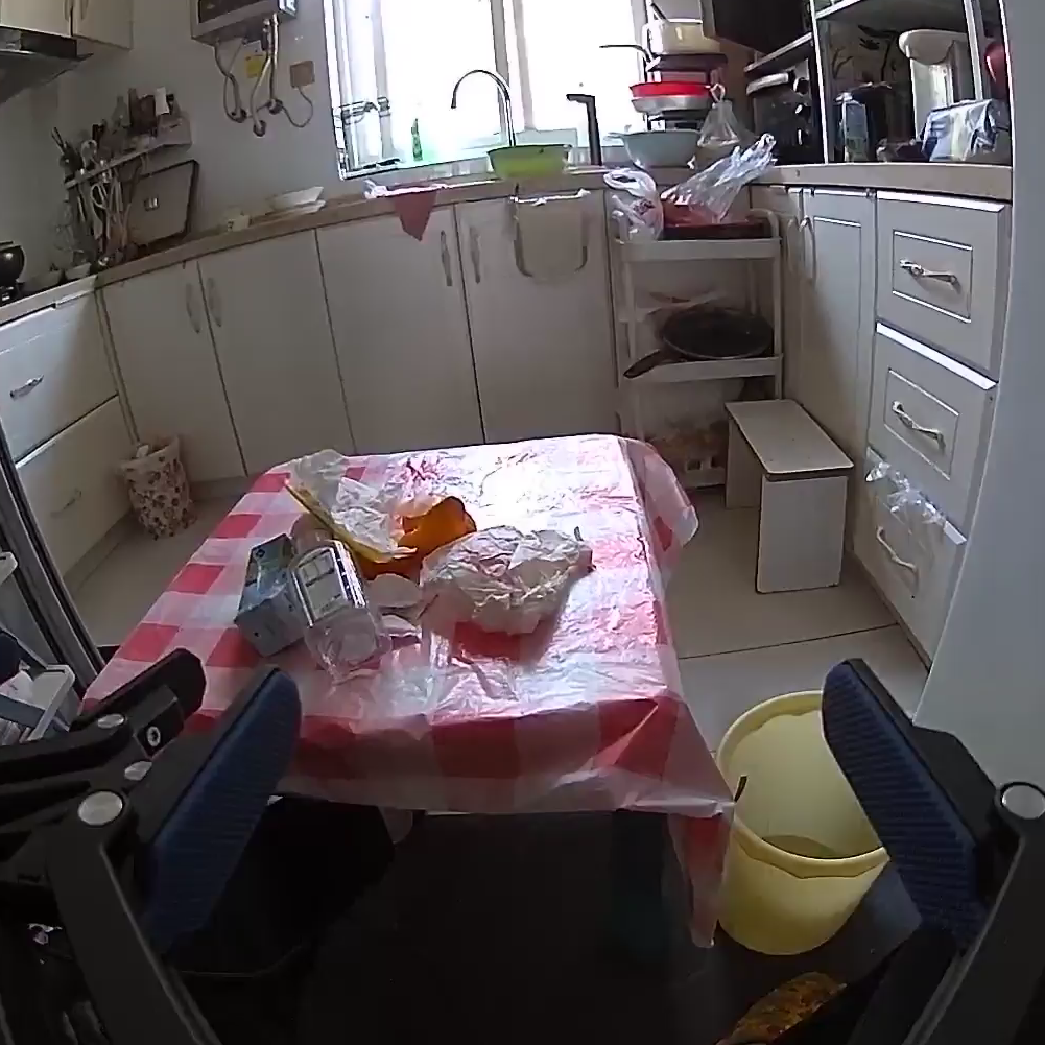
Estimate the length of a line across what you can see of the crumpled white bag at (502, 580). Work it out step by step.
Real size ≈ 12.8 cm
Edges: (421, 575), (572, 585)
Apparent size = √((572 − 421)² + (585 − 575)²) = 151 px
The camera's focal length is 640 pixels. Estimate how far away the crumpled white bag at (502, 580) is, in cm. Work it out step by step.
Distance = focal length × real size / apparent size = 640 × 12.8 / 151 = 54.3 cm
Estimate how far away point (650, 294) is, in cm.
153.4
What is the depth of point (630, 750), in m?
0.376
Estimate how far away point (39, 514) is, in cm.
122.0
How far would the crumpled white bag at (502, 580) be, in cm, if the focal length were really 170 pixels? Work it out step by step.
Distance = focal length × real size / apparent size = 170 × 12.8 / 151 = 14.4 cm
